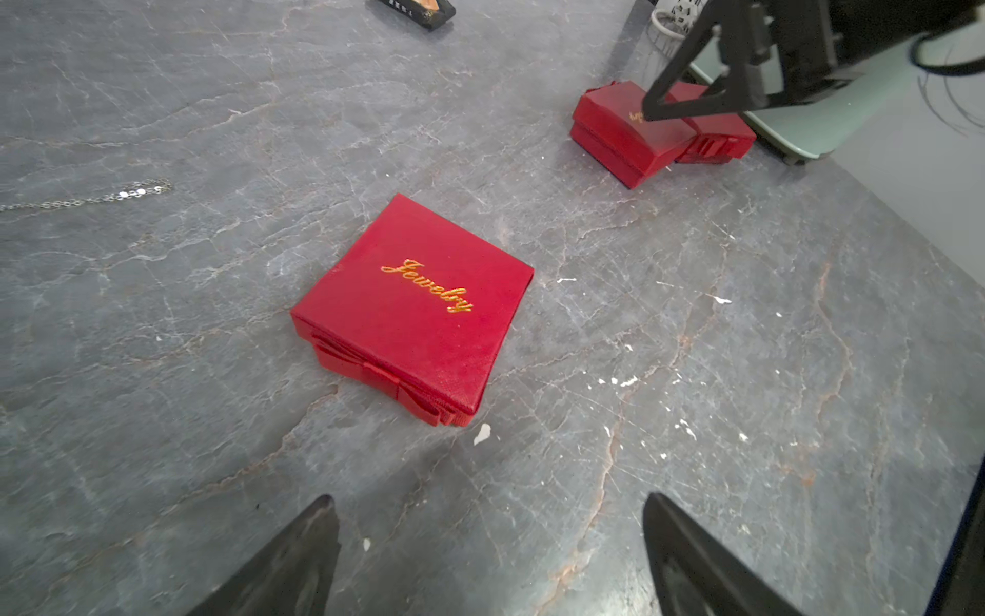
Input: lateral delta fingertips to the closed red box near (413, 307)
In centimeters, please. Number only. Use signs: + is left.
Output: 3.4
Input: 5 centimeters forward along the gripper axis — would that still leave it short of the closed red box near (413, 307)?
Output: yes
